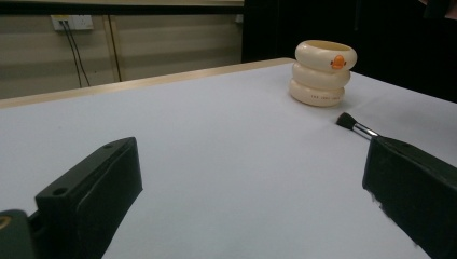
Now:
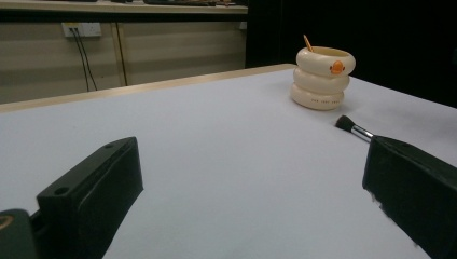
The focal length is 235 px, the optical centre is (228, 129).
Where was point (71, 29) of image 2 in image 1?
[61, 22]
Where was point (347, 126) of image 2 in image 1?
[348, 124]
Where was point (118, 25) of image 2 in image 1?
[110, 18]
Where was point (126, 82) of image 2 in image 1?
[120, 77]
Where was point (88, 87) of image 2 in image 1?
[81, 83]
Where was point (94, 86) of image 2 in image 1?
[86, 82]
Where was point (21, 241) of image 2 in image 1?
on the gripper
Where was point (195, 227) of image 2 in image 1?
[189, 238]
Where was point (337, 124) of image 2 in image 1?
[338, 122]
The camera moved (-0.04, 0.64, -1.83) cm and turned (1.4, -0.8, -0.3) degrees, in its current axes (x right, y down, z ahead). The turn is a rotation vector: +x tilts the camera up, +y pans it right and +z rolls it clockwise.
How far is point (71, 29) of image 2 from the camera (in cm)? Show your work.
Match in image 1: (61, 22)
Lens distortion: small
Without the rotation = (61, 22) rotated by (-1.4, 0.8, 0.3) degrees = (68, 29)
Shift in x = 68 - 71 = -3 px, too small to triangulate
Depth by eye: about 118.7 cm
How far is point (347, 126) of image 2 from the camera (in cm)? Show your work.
Match in image 1: (348, 124)
Lens distortion: small
Without the rotation = (348, 124) rotated by (-1.4, 0.8, 0.3) degrees = (352, 130)
Shift in x = 352 - 347 = 5 px, too small to triangulate
Depth by eye: about 37.2 cm
